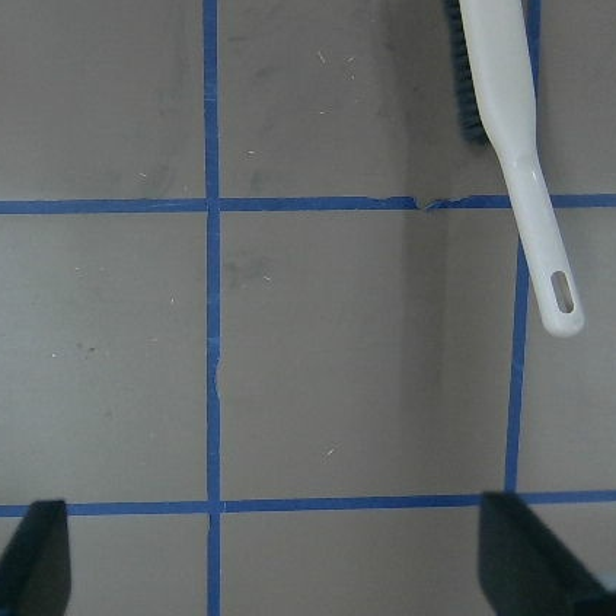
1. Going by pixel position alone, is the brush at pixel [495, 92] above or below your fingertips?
Above.
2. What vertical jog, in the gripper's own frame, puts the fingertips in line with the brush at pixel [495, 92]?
14.4 cm up.
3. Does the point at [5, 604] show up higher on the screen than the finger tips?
No.
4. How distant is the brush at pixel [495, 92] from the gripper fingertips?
37.8 cm.
